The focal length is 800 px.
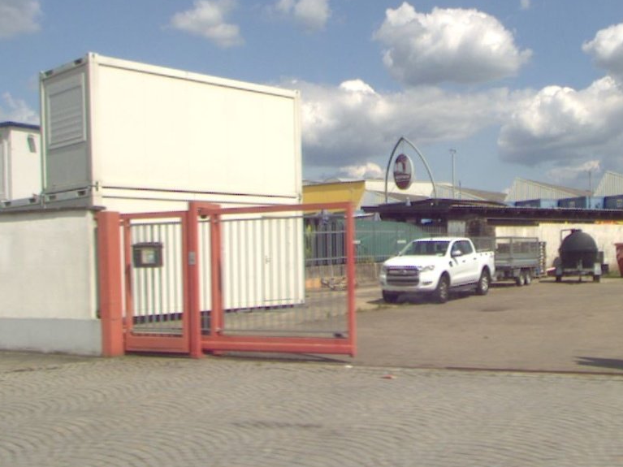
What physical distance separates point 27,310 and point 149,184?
651 centimetres

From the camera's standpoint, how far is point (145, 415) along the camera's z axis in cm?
776

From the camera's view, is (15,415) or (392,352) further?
(392,352)

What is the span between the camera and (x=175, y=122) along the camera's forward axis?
19.1 m

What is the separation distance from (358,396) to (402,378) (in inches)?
47.8

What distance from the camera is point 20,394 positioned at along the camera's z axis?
30.3ft

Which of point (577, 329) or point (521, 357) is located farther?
point (577, 329)

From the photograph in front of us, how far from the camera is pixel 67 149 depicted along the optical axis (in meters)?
18.6

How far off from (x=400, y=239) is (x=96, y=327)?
22.6 meters

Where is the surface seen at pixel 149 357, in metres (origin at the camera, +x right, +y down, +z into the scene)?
(-2.31, 1.74, 11.68)

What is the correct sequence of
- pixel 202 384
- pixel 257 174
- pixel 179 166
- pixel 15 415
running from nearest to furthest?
pixel 15 415, pixel 202 384, pixel 179 166, pixel 257 174

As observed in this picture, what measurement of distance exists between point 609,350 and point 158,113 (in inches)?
467

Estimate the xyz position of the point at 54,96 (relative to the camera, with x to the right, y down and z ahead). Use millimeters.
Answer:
(-5885, -3033, 19066)

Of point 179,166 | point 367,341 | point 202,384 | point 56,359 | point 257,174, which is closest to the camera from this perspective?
point 202,384

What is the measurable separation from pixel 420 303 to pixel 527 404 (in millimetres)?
14597

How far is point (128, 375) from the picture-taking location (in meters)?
10.2

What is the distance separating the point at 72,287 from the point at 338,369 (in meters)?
4.42

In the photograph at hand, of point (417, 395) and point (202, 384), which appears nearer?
point (417, 395)

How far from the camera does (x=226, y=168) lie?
20.1 metres

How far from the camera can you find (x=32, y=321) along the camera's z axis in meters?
12.4

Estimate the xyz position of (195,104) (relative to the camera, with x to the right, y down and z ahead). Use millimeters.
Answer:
(-2751, -2978, 19562)

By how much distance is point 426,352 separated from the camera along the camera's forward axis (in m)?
11.3

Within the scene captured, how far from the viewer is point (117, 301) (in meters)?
11.8
